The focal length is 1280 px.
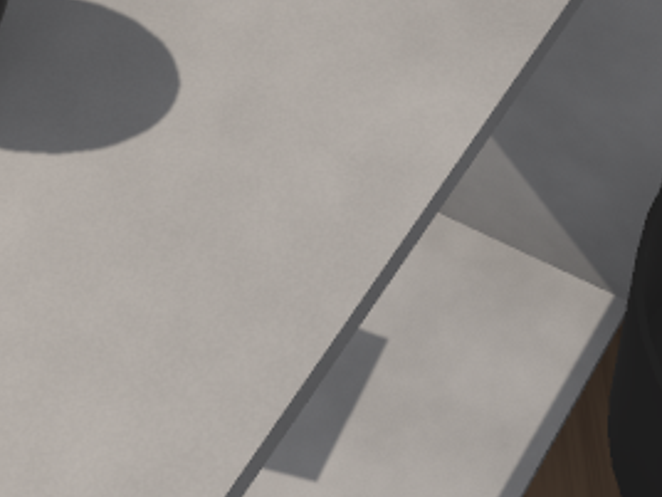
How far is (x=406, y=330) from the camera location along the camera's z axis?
56.6cm

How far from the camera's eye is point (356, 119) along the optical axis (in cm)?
25.2

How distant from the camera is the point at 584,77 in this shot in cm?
46.7

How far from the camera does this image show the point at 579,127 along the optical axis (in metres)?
0.491

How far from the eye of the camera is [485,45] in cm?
26.0

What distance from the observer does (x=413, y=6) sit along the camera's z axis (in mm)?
267
